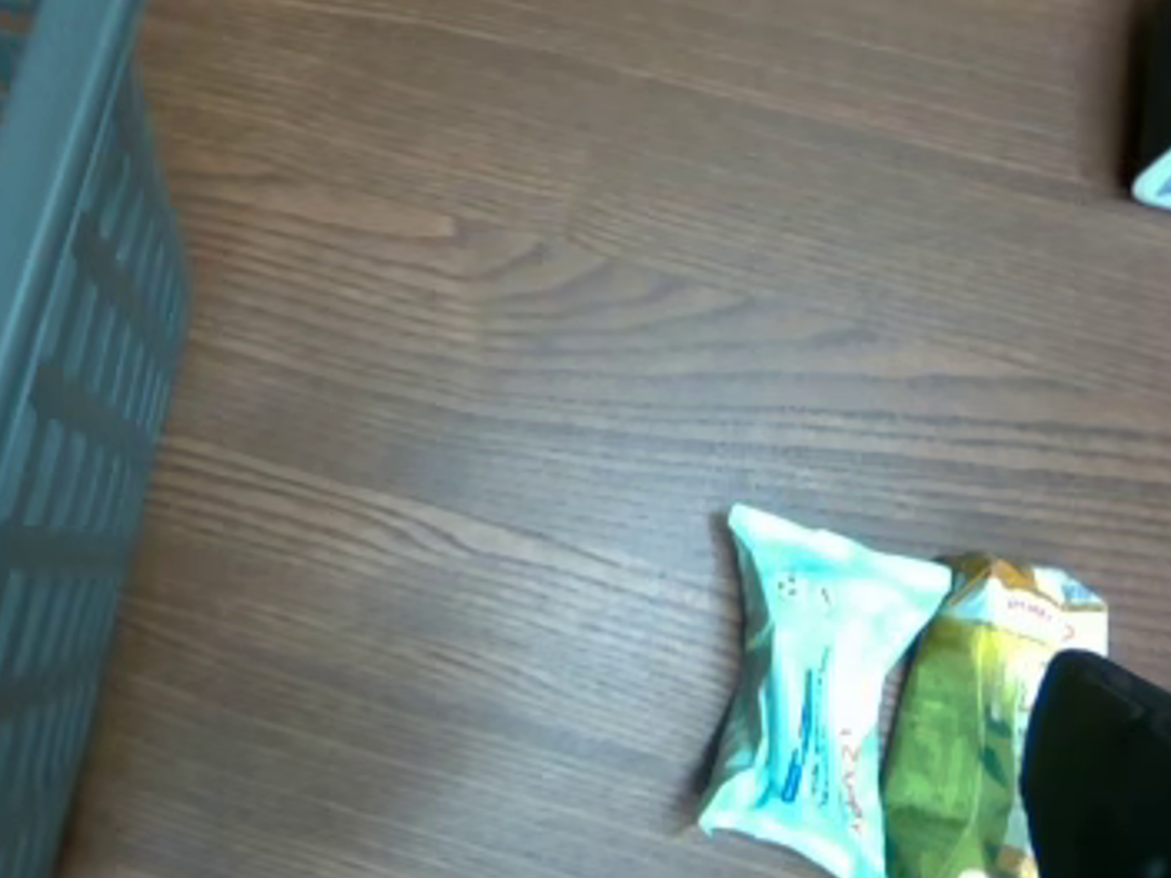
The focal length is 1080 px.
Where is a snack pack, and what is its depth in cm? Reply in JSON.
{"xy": [846, 596], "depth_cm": 41.5}
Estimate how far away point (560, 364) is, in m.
0.462
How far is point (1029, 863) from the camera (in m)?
0.085
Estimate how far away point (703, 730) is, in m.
0.427
